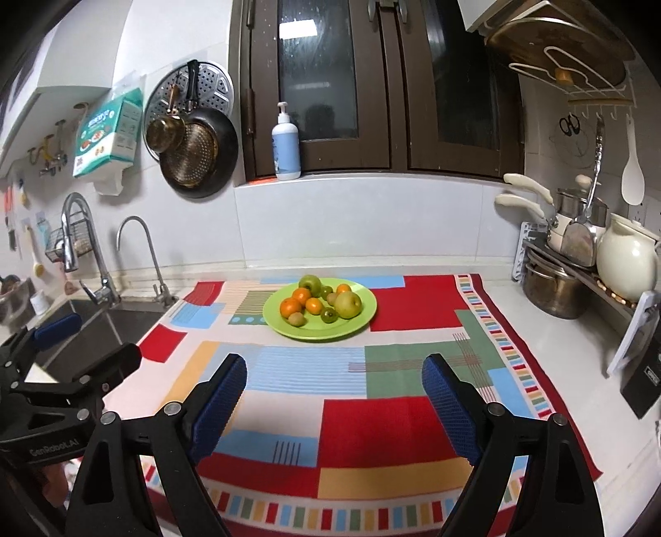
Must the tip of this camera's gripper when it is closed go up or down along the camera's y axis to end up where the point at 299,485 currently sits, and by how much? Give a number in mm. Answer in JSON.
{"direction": "down", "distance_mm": 171}

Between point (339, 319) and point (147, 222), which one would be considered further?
point (147, 222)

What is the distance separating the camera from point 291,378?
34.4 centimetres

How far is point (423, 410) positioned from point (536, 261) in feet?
1.402

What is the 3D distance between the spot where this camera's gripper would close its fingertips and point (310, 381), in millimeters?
236

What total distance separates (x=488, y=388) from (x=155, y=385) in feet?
1.662

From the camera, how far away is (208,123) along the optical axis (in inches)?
16.56

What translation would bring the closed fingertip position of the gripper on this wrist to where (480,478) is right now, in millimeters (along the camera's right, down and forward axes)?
(36, 13, -87)

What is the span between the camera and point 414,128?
0.508 metres

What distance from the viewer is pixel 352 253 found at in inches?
23.48

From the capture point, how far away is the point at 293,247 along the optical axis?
0.597 metres

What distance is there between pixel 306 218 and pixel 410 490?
538 millimetres

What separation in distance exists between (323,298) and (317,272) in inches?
3.79

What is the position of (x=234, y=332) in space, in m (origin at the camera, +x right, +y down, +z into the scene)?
(-0.187, 0.091, 0.449)

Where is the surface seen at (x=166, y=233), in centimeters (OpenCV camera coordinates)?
(-46.8, -14.2, 59.0)

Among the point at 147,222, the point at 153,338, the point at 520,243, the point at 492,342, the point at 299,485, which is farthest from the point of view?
the point at 147,222

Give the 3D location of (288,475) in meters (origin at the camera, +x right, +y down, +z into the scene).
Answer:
(-0.048, 0.202, 0.211)

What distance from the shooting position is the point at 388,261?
0.590 meters

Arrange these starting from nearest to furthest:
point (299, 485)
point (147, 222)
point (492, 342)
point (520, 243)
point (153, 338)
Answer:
point (299, 485) → point (492, 342) → point (153, 338) → point (520, 243) → point (147, 222)

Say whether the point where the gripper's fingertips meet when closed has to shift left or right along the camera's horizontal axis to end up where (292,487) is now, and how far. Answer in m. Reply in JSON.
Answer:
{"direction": "left", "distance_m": 0.044}

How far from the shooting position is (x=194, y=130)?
0.424 meters

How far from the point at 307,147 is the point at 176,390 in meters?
0.575

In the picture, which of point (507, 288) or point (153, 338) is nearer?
point (153, 338)

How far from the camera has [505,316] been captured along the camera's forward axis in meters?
0.439

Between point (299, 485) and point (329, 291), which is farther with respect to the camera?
point (329, 291)

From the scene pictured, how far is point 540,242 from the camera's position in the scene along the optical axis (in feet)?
1.515

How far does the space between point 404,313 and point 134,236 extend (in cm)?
78.4
